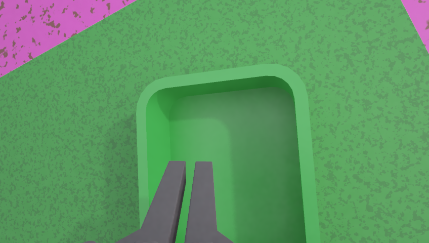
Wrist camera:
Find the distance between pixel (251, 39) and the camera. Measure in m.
0.193
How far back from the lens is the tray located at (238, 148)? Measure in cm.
18.7
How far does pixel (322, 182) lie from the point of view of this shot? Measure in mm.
174
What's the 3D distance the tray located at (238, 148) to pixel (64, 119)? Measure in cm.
15.5
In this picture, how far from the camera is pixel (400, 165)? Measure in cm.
16.2
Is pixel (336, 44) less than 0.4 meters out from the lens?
yes
